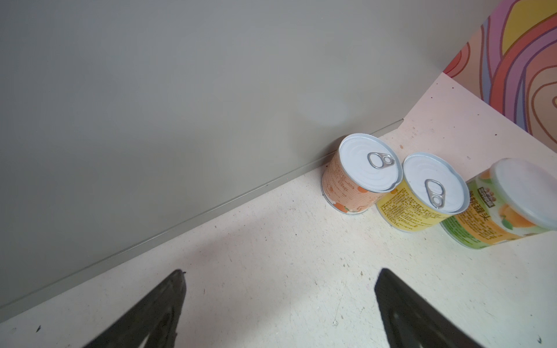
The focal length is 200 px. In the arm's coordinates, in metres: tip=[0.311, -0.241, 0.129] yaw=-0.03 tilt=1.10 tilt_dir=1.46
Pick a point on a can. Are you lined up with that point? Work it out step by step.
Can: pixel (362, 173)
Where the gripper would land, going straight down: (259, 303)
Offset right in the image ~ 0.102 m
Offset up in the image ~ 0.108 m
Image right, in the arm's axes = (cos(yaw), sin(yaw)) = (cos(-0.03), sin(-0.03)) = (1.000, -0.030)
Image up, in the arm's axes = (-sin(yaw), cos(yaw)) = (0.030, 1.000)
Move = offset right * image right + offset up * image up = 0.102 * (1.000, -0.030) + 0.108 * (0.030, 1.000) = (0.105, 0.105) m
Target = tip + move = (0.311, -0.241) + (0.105, 0.105) = (0.416, -0.136) m
Distance to move = sqrt(0.105**2 + 0.105**2) = 0.148 m
Lined up (within 0.02 m)? 0.148 >= 0.02, so no
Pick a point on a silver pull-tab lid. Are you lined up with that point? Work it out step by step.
Silver pull-tab lid: pixel (436, 197)
Where the gripper would land, going straight down: (259, 303)
Offset right in the image ~ 0.181 m
Offset up in the image ~ 0.086 m
Image right, in the arm's axes = (cos(yaw), sin(yaw)) = (cos(-0.03), sin(-0.03)) = (1.000, -0.030)
Image up, in the arm's axes = (-sin(yaw), cos(yaw)) = (0.030, 1.000)
Move = offset right * image right + offset up * image up = 0.181 * (1.000, -0.030) + 0.086 * (0.030, 1.000) = (0.184, 0.081) m
Target = tip + move = (0.311, -0.241) + (0.184, 0.081) = (0.495, -0.160) m
Distance to move = sqrt(0.184**2 + 0.081**2) = 0.201 m
Lined up (within 0.02 m)? 0.201 >= 0.02, so no
